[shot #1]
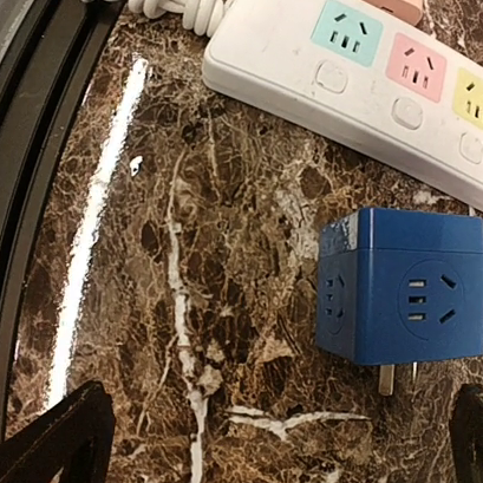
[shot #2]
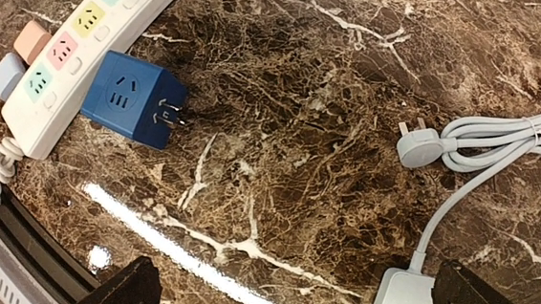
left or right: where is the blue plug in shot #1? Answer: Right
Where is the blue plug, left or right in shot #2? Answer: Left
